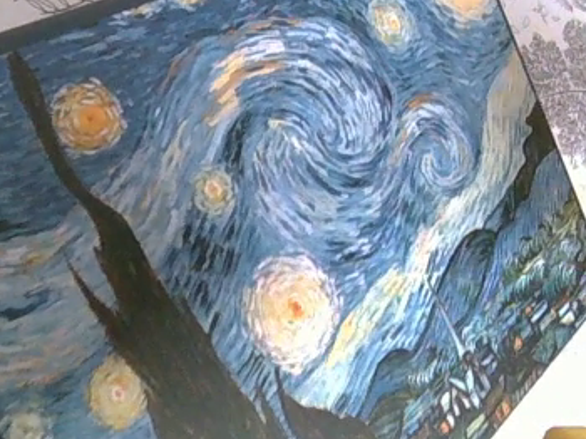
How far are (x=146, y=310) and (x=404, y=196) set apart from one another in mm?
72

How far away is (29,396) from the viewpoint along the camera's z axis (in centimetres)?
9.8

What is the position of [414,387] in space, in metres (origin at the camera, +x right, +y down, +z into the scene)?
(0.027, 0.038, 0.153)

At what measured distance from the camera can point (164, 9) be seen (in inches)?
4.79

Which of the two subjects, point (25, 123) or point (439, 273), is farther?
point (439, 273)

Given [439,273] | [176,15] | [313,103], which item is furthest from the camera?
[439,273]

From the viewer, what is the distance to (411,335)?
154 mm

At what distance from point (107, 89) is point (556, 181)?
0.142 metres

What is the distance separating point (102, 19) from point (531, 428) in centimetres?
27.9

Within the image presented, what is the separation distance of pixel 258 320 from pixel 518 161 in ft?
0.328

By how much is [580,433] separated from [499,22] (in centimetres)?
13.5

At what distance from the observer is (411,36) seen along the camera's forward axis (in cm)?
16.7

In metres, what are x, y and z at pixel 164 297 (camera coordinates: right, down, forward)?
(-0.023, 0.014, 0.115)

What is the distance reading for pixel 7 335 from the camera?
0.097 metres

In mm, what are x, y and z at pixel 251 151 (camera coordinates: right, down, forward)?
(-9, -14, 131)

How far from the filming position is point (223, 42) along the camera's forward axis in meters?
0.129

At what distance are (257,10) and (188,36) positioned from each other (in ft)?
0.062

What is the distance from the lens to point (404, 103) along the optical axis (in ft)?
0.532

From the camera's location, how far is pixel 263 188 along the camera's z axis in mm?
132

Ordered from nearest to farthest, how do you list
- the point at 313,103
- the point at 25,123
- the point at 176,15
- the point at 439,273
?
the point at 25,123, the point at 176,15, the point at 313,103, the point at 439,273

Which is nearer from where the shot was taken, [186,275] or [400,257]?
[186,275]

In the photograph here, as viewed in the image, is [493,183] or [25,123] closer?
[25,123]

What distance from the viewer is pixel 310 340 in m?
0.135
